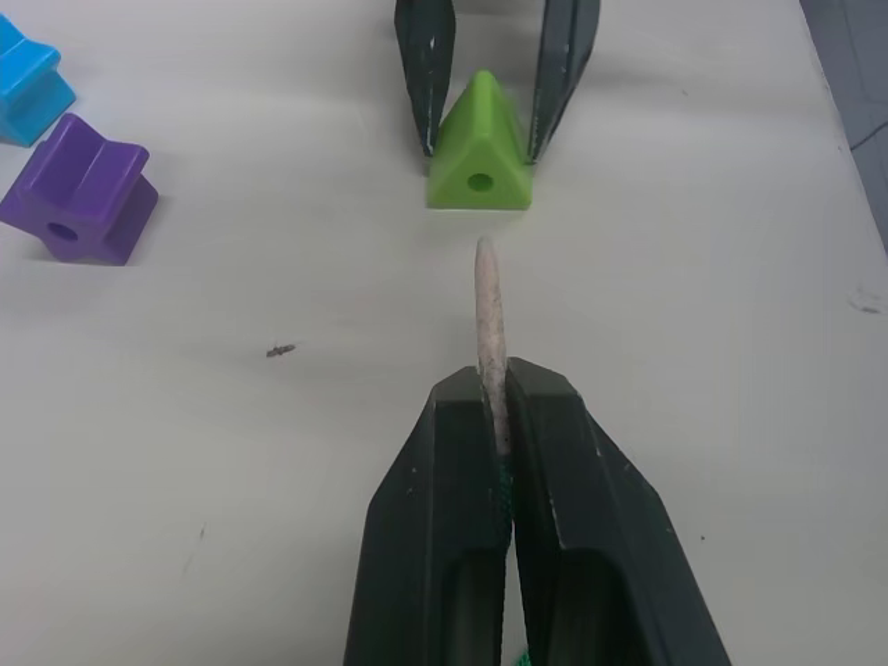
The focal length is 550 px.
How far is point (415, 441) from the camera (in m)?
0.077
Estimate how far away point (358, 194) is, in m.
0.165
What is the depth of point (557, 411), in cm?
7.5
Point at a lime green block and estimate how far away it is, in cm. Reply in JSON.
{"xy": [482, 146], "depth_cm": 14.5}
